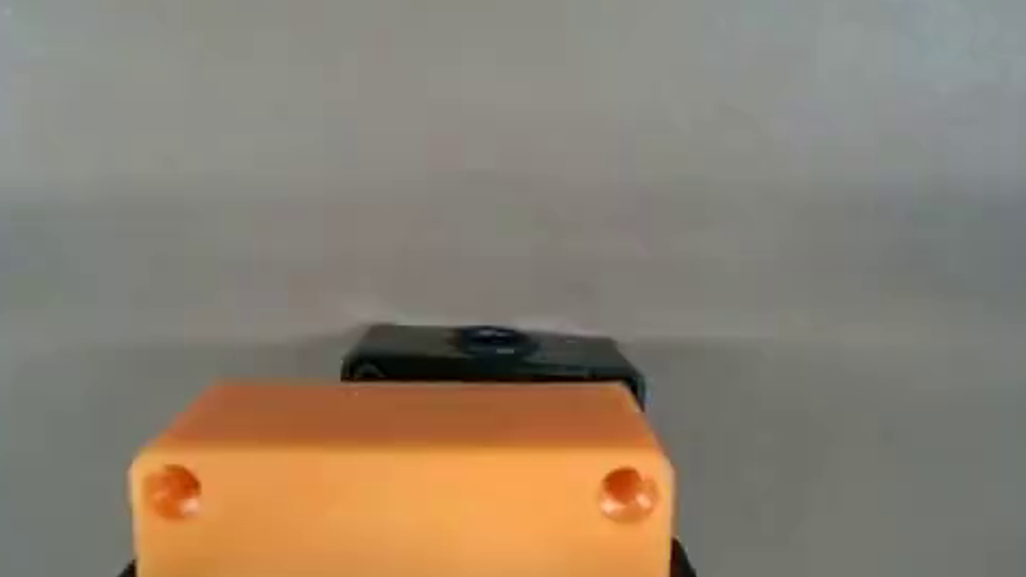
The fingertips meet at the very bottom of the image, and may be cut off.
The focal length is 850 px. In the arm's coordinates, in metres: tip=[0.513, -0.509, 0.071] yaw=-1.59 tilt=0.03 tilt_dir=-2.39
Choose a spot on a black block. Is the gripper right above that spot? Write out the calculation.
Black block: pixel (493, 352)
Where the gripper would land: (434, 433)
Offset right in the picture ≈ 0.014 m
Offset up in the picture ≈ 0.027 m
Picture right, in the arm's axes = (cos(yaw), sin(yaw)) = (cos(-1.59), sin(-1.59)) = (-0.019, -1.000)
Picture up, in the arm's axes = (-sin(yaw), cos(yaw)) = (1.000, -0.019)
Move = offset right × picture right + offset up × picture up = 0.014 × (-0.019, -1.000) + 0.027 × (1.000, -0.019) = (0.027, -0.015) m
Target = tip + move = (0.513, -0.509) + (0.027, -0.015) = (0.540, -0.524) m
Distance to move = √(0.027² + (-0.015)²) = 0.031 m
Lined up (within 0.02 m)? 0.031 ≥ 0.02, so no
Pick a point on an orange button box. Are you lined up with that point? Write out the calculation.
Orange button box: pixel (404, 565)
Where the gripper would land: (434, 433)
Offset right in the picture ≈ 0.000 m
Offset up in the picture ≈ 0.017 m, after correcting for the viewing angle (in raw pixels, the point is below the landing spot)
Picture right, in the arm's axes = (cos(yaw), sin(yaw)) = (cos(-1.59), sin(-1.59)) = (-0.019, -1.000)
Picture up, in the arm's axes = (-sin(yaw), cos(yaw)) = (1.000, -0.019)
Move = offset right × picture right + offset up × picture up = 0.000 × (-0.019, -1.000) + 0.017 × (1.000, -0.019) = (0.017, 0.000) m
Target = tip + move = (0.513, -0.509) + (0.017, 0.000) = (0.530, -0.509) m
Distance to move = √(0.017² + 0.000²) = 0.017 m
Lined up (within 0.02 m)? 0.017 < 0.02, so yes
